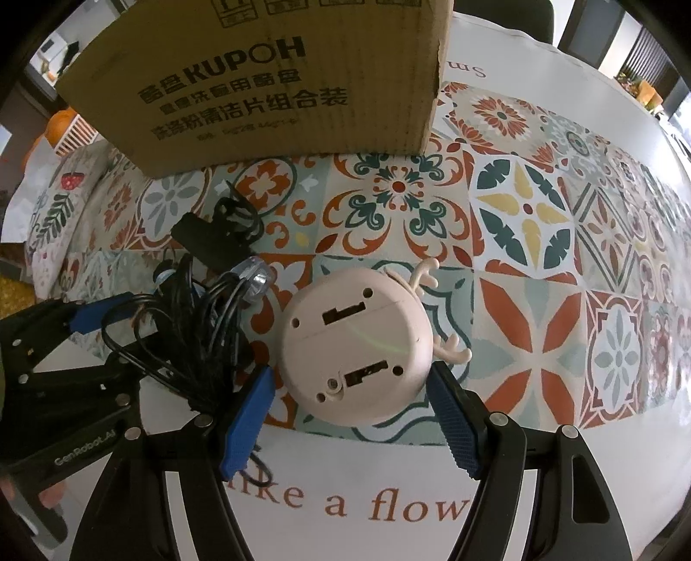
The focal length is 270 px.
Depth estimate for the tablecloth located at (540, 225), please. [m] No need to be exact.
0.14
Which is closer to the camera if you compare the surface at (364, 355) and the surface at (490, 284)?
surface at (364, 355)
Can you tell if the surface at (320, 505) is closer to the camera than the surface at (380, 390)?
No
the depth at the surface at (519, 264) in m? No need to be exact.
0.14
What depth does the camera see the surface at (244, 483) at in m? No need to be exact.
0.13
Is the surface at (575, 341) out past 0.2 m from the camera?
No
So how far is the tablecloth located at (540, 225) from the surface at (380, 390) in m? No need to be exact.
0.15
